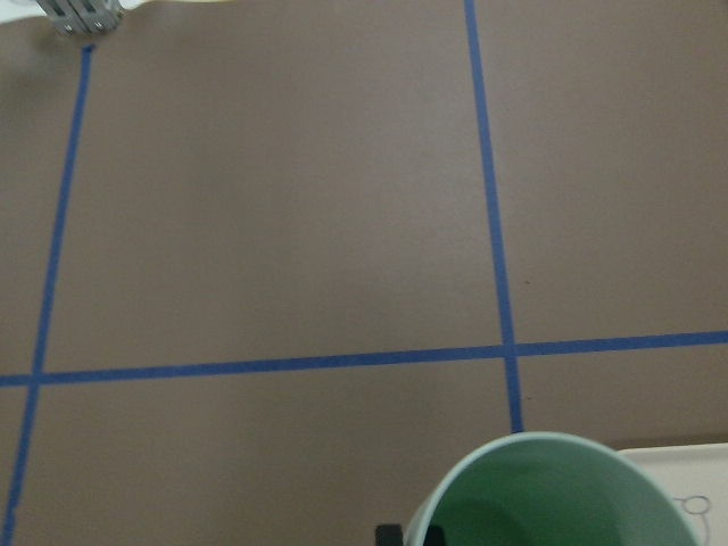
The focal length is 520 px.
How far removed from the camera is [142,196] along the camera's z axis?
1.601 ft

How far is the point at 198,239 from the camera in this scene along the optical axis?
18.53 inches

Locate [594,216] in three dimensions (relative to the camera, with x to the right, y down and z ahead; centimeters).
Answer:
(19.9, -4.7, 45.3)

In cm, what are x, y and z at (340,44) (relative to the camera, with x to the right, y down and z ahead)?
(-2.4, -22.8, 52.8)

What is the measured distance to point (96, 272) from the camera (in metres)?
0.467

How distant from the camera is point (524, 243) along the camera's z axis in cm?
45.0

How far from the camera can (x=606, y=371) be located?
0.413m

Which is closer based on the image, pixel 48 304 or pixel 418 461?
pixel 418 461

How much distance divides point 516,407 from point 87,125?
0.478 m

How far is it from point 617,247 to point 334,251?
0.787 ft

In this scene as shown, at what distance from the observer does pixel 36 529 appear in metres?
0.403

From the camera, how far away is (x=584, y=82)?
49.6cm

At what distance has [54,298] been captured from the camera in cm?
46.2

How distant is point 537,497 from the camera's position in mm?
199

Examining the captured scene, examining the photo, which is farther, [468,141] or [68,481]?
[468,141]

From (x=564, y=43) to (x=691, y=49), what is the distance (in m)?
0.118

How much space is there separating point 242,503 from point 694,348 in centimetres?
37.2

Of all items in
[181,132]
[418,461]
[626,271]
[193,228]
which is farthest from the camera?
[181,132]

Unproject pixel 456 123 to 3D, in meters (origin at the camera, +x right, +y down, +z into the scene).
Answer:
(0.086, -0.138, 0.491)

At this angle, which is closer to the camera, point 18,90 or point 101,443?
point 101,443

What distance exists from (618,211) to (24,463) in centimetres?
53.5

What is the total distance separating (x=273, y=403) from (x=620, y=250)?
0.315 meters

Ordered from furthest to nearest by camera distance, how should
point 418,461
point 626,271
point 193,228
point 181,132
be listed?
point 181,132
point 193,228
point 626,271
point 418,461
